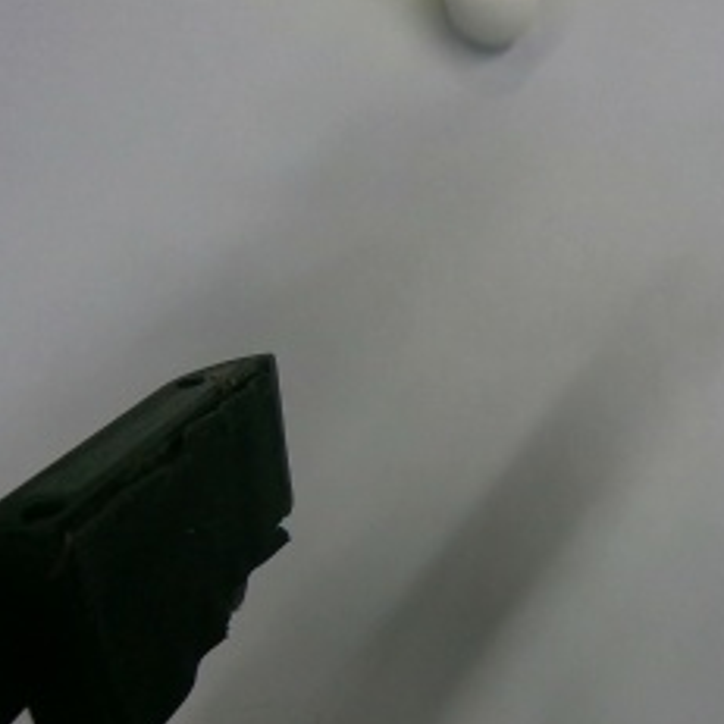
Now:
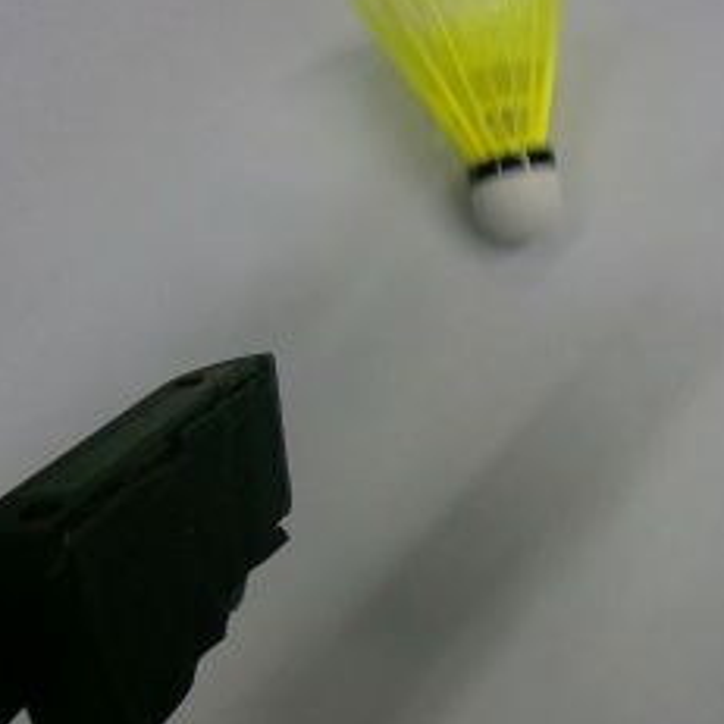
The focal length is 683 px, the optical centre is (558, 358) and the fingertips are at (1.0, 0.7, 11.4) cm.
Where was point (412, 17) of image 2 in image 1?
out of view
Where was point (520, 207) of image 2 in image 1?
[495, 3]
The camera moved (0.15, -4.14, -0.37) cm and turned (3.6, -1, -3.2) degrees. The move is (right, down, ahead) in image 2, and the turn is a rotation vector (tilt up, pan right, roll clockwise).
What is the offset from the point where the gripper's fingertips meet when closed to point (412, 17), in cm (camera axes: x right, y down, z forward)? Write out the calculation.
Match in image 1: out of view, so can't triangulate
Depth by eye ≈ 18.5 cm
Right of the camera = (x - centre x) × depth / focal length = (412 - 558) × 18.5 / 683 = -4.0 cm
Down from the camera = (y - centre y) × depth / focal length = (17 - 358) × 18.5 / 683 = -9.2 cm
From the fingertips = (right, down, depth) - fingertips = (-4.0, -9.2, 18.5) - (1.0, 0.7, 11.4) = (-5.0, -9.9, 7.1) cm
Between the fingers? no
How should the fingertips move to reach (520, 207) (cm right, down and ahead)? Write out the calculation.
Match in image 1: (495, 3)
Lens distortion: small
With the camera's turn undone = (495, 3) rotated by (-3.6, 1, 3.2) degrees = (527, 54)
Disparity in y = 54 - 207 = -153 px
Pixels from centre = 54 - 358 = -304 px
Depth = (focal length × move down - pixels from centre × move ahead) / disparity = (683 × (-4.14) - (-304) × (-0.37)) / (-153) = (-2827.62 - 112.48) / (-153) = -2940.1 / (-153) = 19.2 cm
Right of the camera = (x - centre x) × depth / focal length = (520 - 558) × 19.2 / 683 = -1.1 cm
Down from the camera = (y - centre y) × depth / focal length = (207 - 358) × 19.2 / 683 = -4.2 cm
From the fingertips = (right, down, depth) - fingertips = (-1.1, -4.2, 19.2) - (1.0, 0.7, 11.4) = (-2.1, -4.9, 7.8) cm
Between the fingers? no
